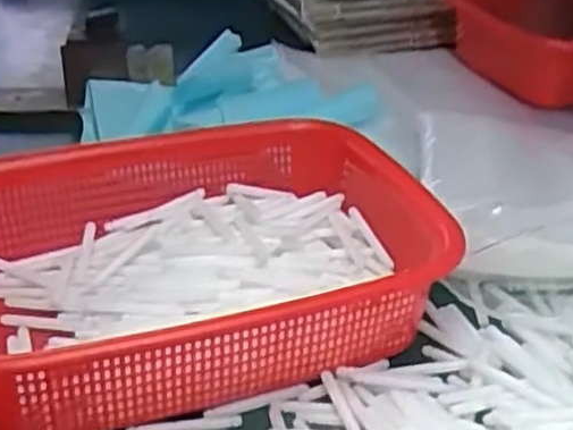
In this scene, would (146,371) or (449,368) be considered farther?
(449,368)

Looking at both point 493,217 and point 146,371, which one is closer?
point 146,371

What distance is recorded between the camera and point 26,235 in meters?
0.516

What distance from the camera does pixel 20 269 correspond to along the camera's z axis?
0.507 metres

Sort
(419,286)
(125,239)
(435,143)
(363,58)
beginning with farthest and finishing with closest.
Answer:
1. (363,58)
2. (435,143)
3. (125,239)
4. (419,286)

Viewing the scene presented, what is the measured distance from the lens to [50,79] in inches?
30.08

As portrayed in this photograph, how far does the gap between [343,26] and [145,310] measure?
48.1 centimetres

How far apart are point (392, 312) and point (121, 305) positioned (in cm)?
14.9

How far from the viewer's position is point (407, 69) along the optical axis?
860mm

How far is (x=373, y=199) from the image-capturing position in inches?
21.14

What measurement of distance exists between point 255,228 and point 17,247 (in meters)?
0.149

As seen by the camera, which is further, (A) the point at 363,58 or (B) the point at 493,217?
(A) the point at 363,58

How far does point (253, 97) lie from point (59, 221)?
0.725ft

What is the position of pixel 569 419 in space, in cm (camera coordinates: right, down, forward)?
(13.6, 9.8, 39.8)

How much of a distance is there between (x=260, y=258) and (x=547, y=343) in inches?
6.73

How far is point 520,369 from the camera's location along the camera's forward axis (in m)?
0.452

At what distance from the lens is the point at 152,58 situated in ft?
2.473

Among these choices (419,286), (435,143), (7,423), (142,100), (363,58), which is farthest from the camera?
(363,58)

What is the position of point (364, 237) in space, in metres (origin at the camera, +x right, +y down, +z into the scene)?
(0.050, 0.015, 0.533)

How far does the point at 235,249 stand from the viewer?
1.637ft

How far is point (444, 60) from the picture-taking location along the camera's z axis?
852 millimetres

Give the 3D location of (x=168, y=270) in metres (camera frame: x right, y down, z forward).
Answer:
(-0.070, 0.033, 0.491)

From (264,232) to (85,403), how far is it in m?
0.171
